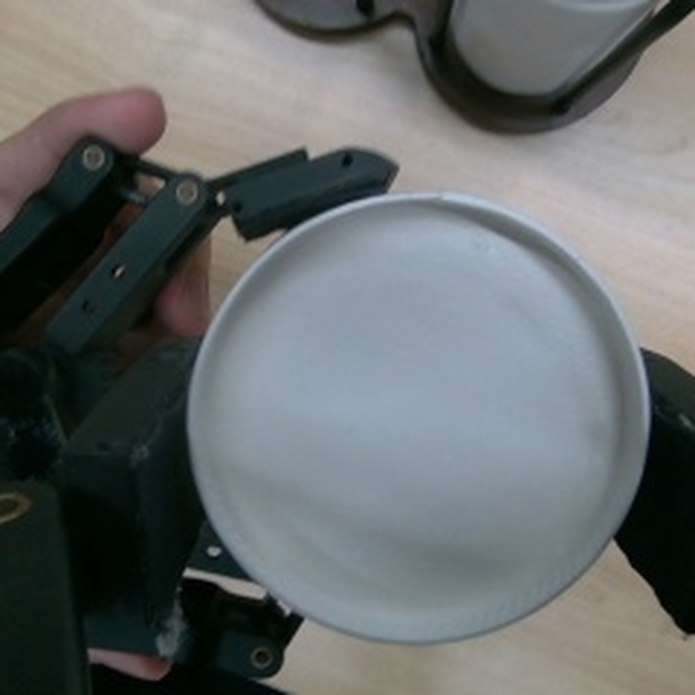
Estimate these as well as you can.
What's the camera depth reading for the top white paper cup @ x=421, y=409? Round it. Answer in a sentence. Answer: Measured from the camera, the top white paper cup @ x=421, y=409 is 8 centimeters away.
What's the grasp width for the top white paper cup @ x=421, y=409? Round it. Answer in a sentence. Answer: A gripper closing on the top white paper cup @ x=421, y=409 needs an opening of about 6 centimeters.
